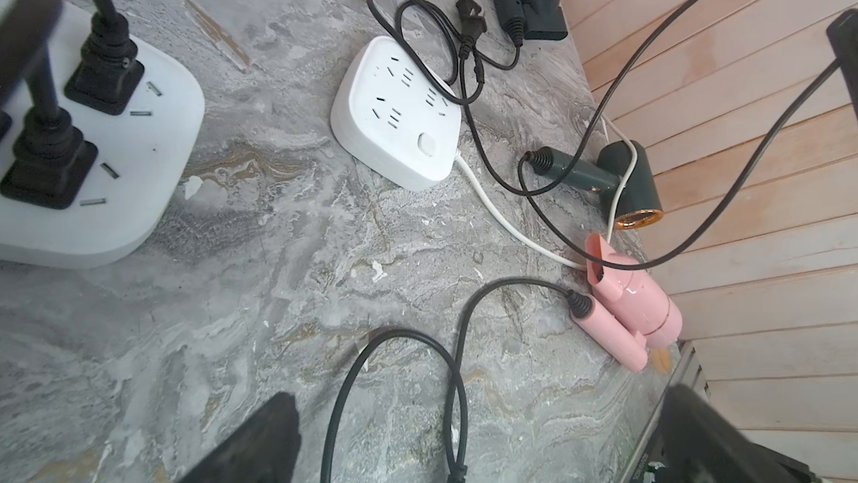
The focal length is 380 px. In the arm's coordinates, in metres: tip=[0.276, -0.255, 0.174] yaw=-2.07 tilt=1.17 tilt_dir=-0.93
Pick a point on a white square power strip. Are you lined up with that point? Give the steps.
White square power strip: at (393, 118)
Spot straight below the gripper: (258, 414)
Gap right in the picture ~ 0.033 m
Gap up in the picture ~ 0.174 m
Picture right, in the arm's axes = (cos(yaw), sin(yaw)) = (cos(-2.07), sin(-2.07)) = (-0.479, -0.878)
Picture up, in the arm's axes = (-sin(yaw), cos(yaw)) = (0.878, -0.479)
Move = gap right * picture right + gap up * picture up = 0.033 * (-0.479, -0.878) + 0.174 * (0.878, -0.479) = (0.137, -0.112) m
Target = tip + move = (0.276, -0.255) + (0.137, -0.112) = (0.413, -0.367) m
Distance to move = sqrt(0.137**2 + (-0.112)**2) = 0.177 m
Lined up (within 0.02 m)? 0.177 >= 0.02, so no
